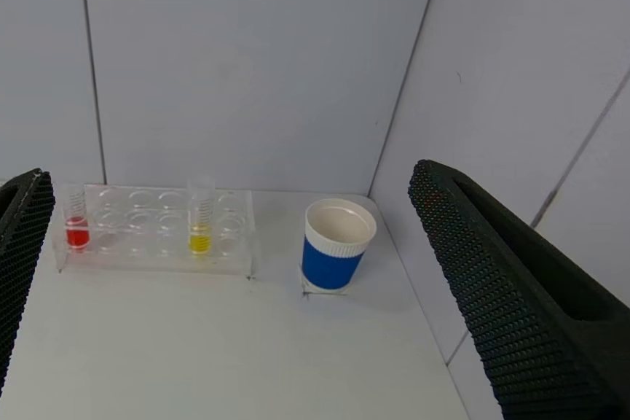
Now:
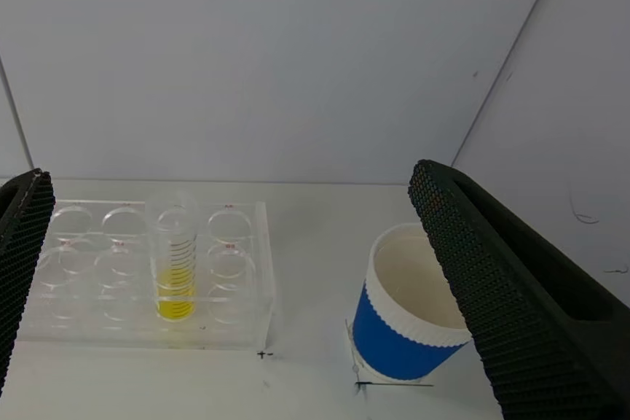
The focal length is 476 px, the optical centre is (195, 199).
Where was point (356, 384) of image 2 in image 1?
[302, 293]
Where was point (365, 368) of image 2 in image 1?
[308, 285]
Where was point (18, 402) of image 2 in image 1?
[108, 295]
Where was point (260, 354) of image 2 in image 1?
[247, 277]
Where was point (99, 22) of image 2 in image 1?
[160, 86]
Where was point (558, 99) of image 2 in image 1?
[416, 135]
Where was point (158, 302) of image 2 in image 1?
[190, 239]
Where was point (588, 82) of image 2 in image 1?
[425, 126]
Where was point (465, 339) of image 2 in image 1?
[354, 253]
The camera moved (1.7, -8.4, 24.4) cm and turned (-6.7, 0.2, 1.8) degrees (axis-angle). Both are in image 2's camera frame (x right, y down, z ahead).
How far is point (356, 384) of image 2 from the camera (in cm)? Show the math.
Match in image 1: (302, 293)
Lens distortion: small
Without the rotation = (302, 293) rotated by (6.7, -0.2, -1.8) degrees = (301, 233)
Parallax in y = 233 - 384 = -151 px
Pixels from centre = 233 - 199 = 34 px
Depth = (focal length × move down - pixels from centre × move ahead) / parallax = (476 × (-8.4) - 34 × 24.4) / (-151) = (-3998.4 - 829.6) / (-151) = -4828 / (-151) = 32.0 cm
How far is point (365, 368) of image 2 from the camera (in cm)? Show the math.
Match in image 1: (308, 285)
Lens distortion: small
Without the rotation = (308, 285) rotated by (6.7, -0.2, -1.8) degrees = (306, 225)
Parallax in y = 225 - 368 = -143 px
Pixels from centre = 225 - 199 = 26 px
Depth = (focal length × move down - pixels from centre × move ahead) / parallax = (476 × (-8.4) - 26 × 24.4) / (-143) = (-3998.4 - 634.4) / (-143) = -4632.8 / (-143) = 32.4 cm
